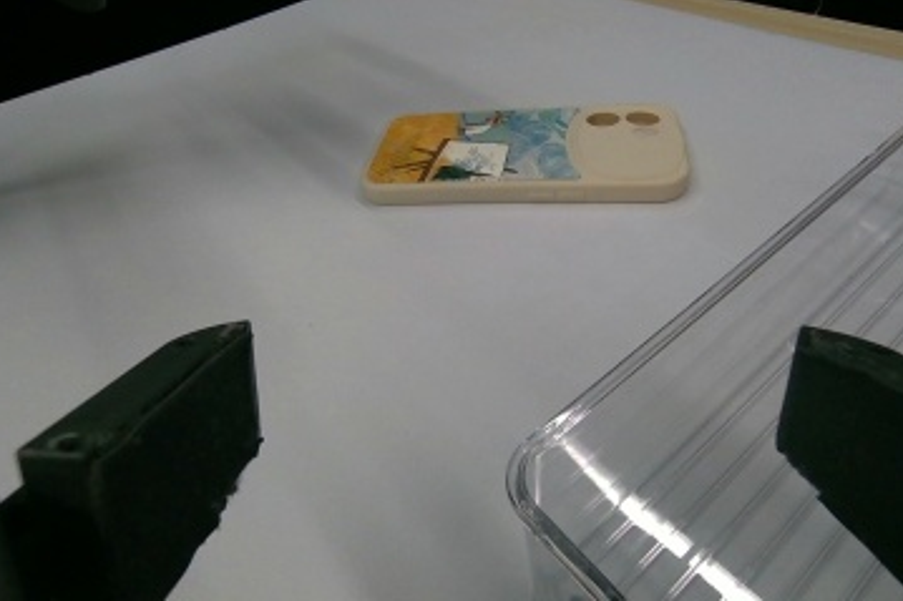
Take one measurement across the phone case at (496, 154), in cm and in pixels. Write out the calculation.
Physical size ≈ 16.4 cm
Edge pixels: (373, 157), (684, 151)
Size in the image = √((684 - 373)² + (157 - 151)²) = 311 px
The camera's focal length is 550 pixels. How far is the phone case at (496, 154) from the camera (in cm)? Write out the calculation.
Distance = focal length · physical size / size in the image = 550 · 16.4 / 311 = 29.0 cm
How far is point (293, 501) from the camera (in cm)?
18.4
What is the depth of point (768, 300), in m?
0.21
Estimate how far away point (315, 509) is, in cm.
18.1
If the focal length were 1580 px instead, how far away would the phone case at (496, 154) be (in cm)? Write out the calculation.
Distance = focal length · physical size / size in the image = 1580 · 16.4 / 311 = 83.3 cm
